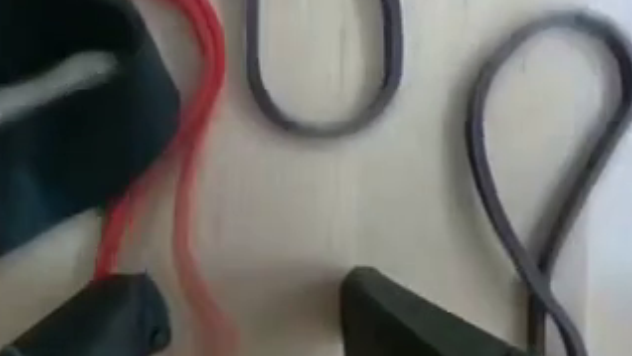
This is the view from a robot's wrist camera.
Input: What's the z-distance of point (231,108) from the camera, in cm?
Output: 10.3 cm
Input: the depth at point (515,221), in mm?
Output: 121 mm
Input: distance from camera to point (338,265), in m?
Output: 0.108 m
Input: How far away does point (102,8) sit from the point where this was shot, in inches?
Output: 3.5 in
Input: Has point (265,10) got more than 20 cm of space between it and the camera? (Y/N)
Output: N
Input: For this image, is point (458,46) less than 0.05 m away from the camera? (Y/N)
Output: N
